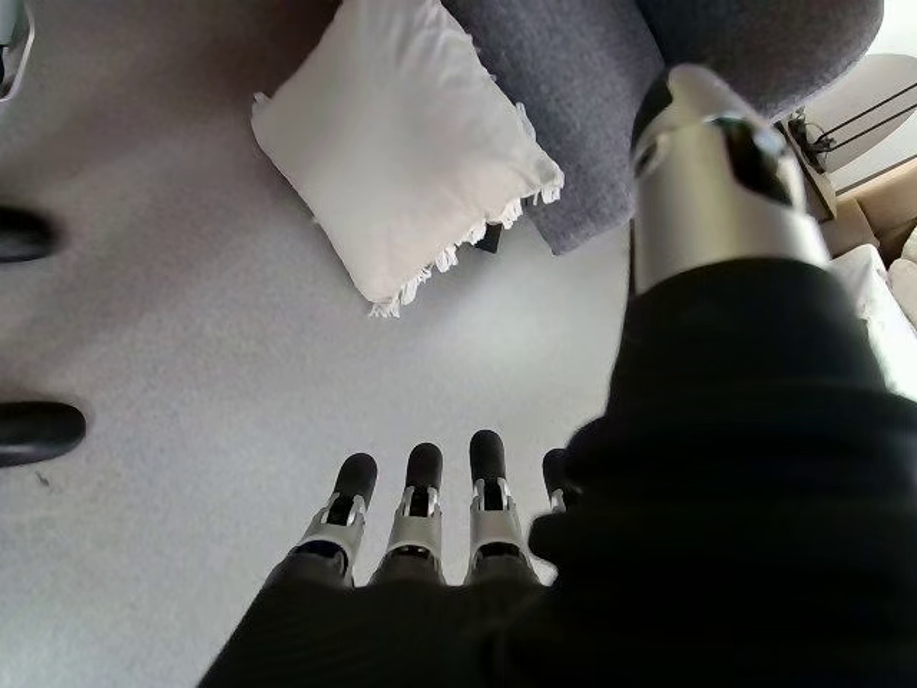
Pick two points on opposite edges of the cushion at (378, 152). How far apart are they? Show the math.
Real size: about 32.6 cm
Edges: (308, 204), (487, 73)
Apparent size = sqrt((487 - 308)^2 + (204 - 73)^2) = 222 px
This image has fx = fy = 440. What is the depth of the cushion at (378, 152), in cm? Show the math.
Depth = focal length * real size / apparent size = 440 * 32.6 / 222 = 64.6 cm
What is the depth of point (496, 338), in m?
0.957
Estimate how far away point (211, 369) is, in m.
0.613
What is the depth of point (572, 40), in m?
0.655
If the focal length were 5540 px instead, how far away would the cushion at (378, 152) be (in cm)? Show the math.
Depth = focal length * real size / apparent size = 5540 * 32.6 / 222 = 813.5 cm
